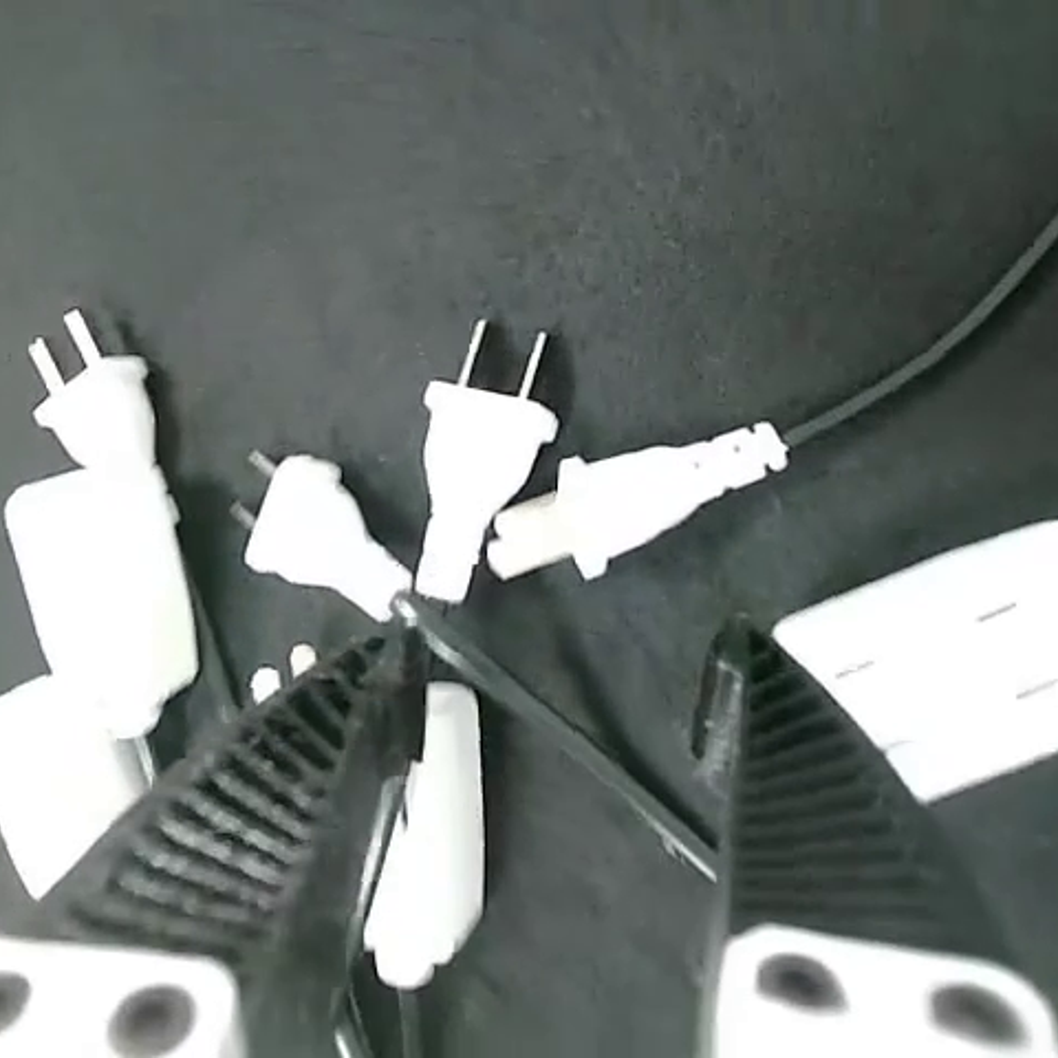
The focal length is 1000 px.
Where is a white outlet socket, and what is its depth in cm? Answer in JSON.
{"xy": [1001, 653], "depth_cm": 14.0}
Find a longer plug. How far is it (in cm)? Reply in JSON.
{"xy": [91, 413], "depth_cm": 22.1}
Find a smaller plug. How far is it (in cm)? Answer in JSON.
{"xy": [318, 530], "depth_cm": 19.4}
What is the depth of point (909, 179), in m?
0.155
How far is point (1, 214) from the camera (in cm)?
23.5
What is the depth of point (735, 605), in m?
0.175
